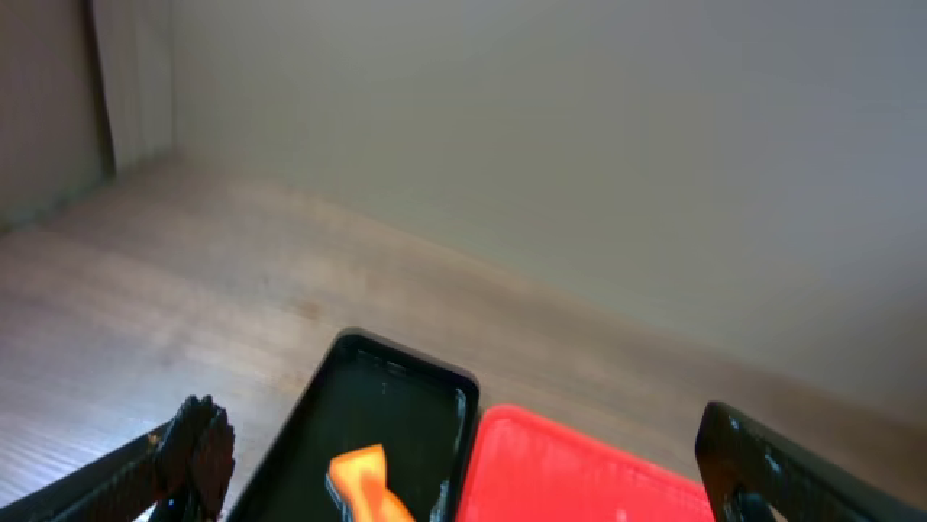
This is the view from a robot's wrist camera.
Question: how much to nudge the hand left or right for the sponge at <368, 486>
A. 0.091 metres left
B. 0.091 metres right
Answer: A

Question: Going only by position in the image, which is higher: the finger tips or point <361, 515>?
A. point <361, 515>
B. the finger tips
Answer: B

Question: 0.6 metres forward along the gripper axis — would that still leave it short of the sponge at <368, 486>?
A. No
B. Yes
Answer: A

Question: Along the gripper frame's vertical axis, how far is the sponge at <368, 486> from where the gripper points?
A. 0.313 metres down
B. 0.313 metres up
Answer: A

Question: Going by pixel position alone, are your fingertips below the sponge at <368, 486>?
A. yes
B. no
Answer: B

